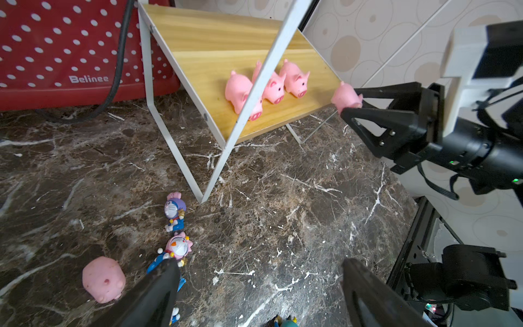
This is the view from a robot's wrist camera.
How far apart sideways are the gripper tips and the loose pig, and in what direction?
=> Left: 16.9 centimetres.
How far is the loose pig in front of your fingers, counting only the gripper's forward direction?
=> 6.2 centimetres.
